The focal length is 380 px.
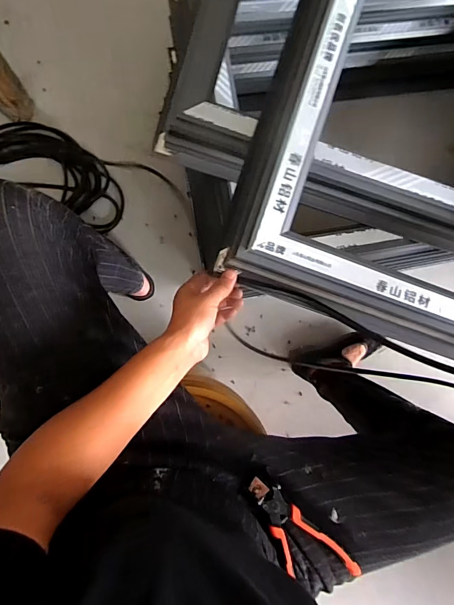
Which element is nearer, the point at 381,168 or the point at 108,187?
the point at 381,168

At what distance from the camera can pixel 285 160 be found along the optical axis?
0.435 meters

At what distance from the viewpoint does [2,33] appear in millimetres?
923

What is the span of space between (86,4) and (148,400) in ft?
3.346

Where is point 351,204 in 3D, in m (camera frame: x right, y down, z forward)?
(0.189, -0.149, 0.583)

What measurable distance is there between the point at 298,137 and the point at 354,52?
0.554 metres

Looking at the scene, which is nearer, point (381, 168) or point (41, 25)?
point (381, 168)

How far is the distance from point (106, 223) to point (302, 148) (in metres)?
0.635

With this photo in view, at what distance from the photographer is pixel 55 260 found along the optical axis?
1.503ft

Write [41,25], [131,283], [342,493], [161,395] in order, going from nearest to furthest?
1. [161,395]
2. [342,493]
3. [131,283]
4. [41,25]

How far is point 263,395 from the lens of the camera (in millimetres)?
981

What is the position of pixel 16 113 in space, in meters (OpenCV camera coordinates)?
(-0.493, -0.443, 0.900)

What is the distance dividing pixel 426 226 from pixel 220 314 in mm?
353

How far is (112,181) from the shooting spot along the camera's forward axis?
3.078ft

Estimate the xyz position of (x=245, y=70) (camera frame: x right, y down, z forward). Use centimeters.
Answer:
(4.0, -49.7, 82.3)

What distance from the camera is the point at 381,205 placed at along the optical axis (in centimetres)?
57.4

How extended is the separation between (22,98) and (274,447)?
0.909 meters

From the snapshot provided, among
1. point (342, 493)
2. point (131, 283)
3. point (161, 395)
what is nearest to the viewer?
point (161, 395)

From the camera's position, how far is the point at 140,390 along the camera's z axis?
1.316ft

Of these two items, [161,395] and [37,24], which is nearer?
[161,395]

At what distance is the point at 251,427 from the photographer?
61.9 centimetres

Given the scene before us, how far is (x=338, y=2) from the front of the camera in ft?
1.461

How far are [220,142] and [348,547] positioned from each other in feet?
1.791
